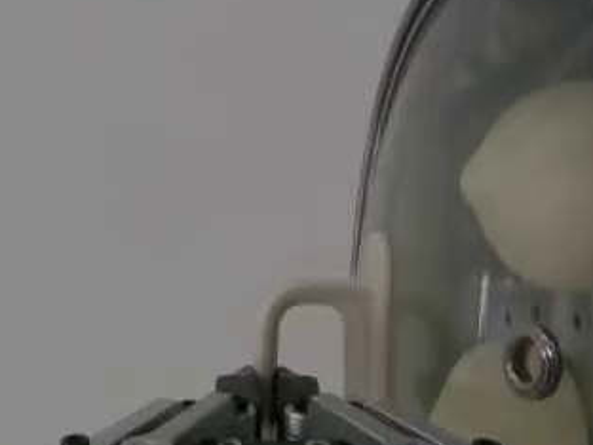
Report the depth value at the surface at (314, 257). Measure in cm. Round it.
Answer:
51cm, roughly.
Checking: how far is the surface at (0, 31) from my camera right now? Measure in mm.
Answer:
Around 501mm.
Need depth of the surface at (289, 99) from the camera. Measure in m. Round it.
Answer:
Close to 0.53m.
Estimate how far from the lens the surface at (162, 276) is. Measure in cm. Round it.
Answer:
Somewhere near 49cm.
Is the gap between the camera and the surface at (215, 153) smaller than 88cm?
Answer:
Yes.
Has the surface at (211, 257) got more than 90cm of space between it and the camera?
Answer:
No.
